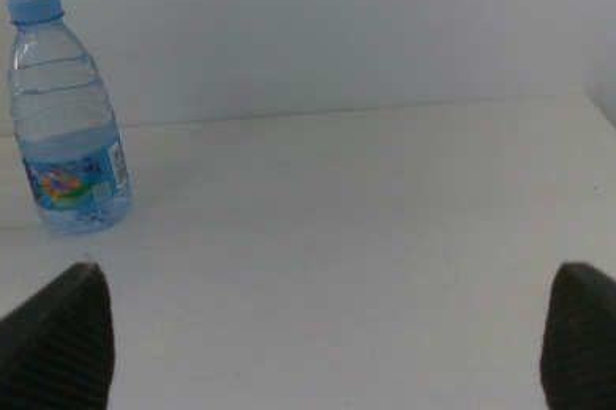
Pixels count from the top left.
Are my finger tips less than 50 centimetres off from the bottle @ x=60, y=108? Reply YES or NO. YES
